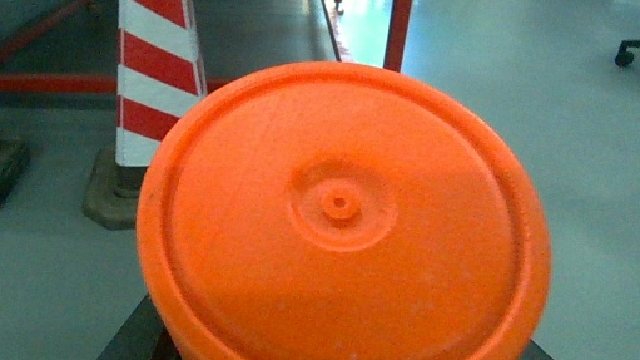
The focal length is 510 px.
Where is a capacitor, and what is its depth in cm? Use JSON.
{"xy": [341, 235], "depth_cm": 6.4}
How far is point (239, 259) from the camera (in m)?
0.062
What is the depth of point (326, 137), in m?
0.064
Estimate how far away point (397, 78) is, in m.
0.067
